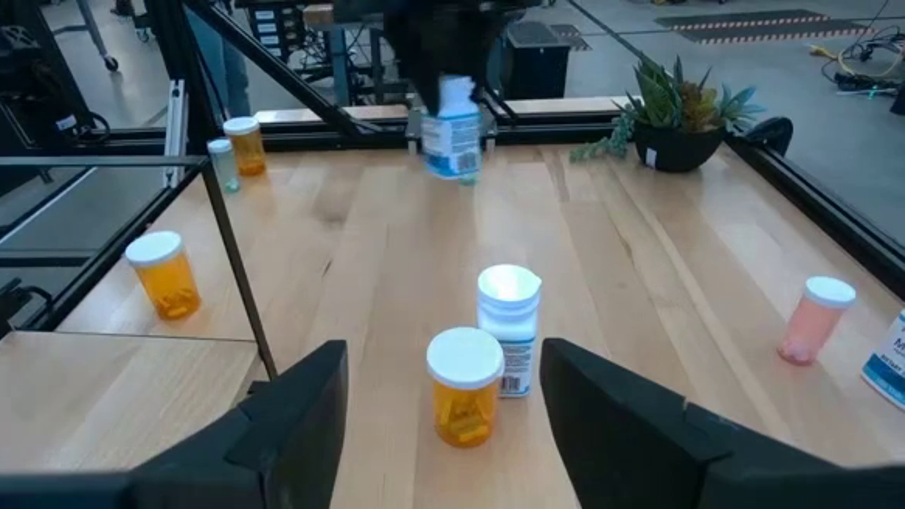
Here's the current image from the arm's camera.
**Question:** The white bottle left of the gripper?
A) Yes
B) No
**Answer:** B)

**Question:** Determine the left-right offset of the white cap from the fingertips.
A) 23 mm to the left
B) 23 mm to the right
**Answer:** B)

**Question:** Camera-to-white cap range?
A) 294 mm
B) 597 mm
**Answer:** A)

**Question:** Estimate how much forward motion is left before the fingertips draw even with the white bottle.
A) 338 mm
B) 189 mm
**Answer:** B)

